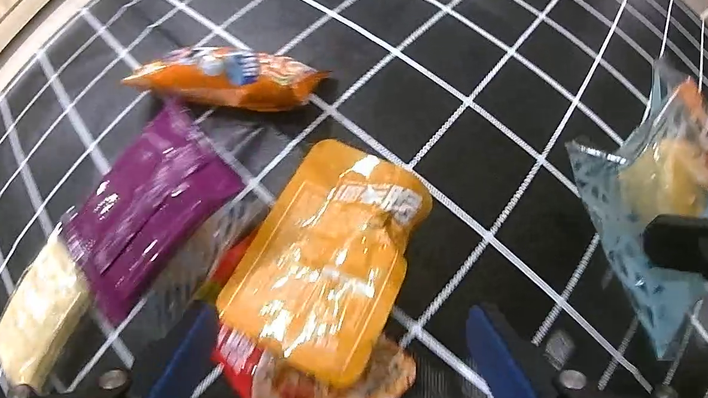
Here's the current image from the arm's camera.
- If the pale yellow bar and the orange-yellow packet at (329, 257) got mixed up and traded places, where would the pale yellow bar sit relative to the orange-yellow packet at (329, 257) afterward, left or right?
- Right.
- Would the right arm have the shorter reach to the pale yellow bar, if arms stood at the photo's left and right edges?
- No.
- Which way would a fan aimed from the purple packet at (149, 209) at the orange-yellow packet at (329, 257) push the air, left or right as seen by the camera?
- Right.
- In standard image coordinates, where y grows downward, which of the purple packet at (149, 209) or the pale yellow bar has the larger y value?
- The pale yellow bar.
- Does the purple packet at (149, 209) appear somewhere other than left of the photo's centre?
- No.
